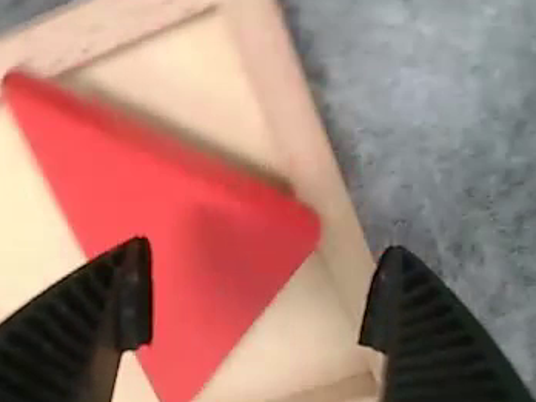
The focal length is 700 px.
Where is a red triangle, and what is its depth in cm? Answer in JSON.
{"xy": [160, 231], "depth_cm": 15.5}
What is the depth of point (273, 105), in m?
0.149
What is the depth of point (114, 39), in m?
0.142
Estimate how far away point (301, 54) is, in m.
0.147
